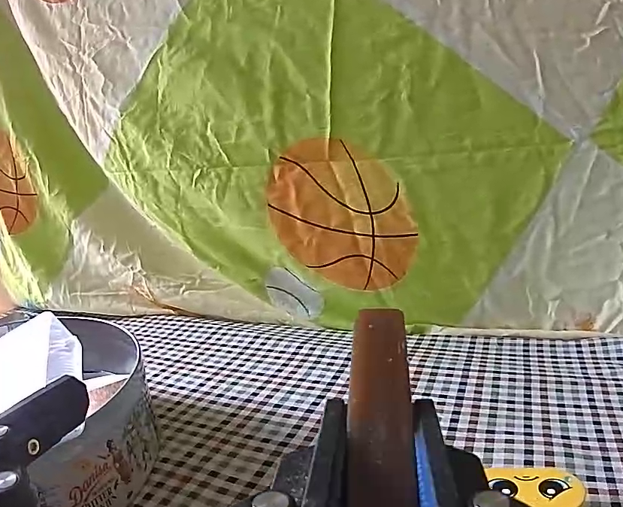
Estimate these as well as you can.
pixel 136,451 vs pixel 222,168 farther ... Pixel 222,168.
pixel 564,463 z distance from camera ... 23.9 centimeters.
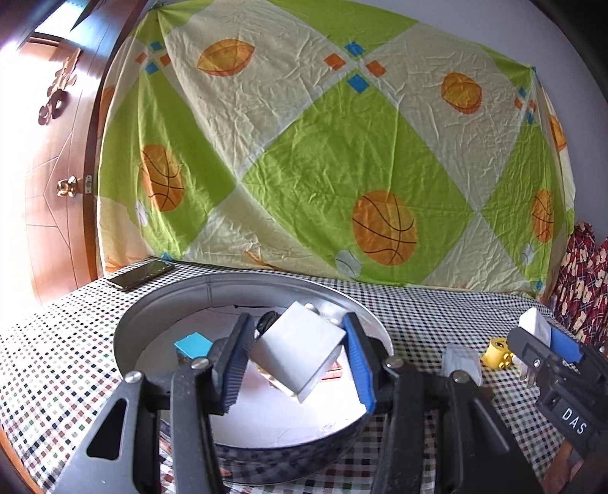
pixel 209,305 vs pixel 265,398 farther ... Pixel 209,305.
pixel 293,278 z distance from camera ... 32.1 centimeters.
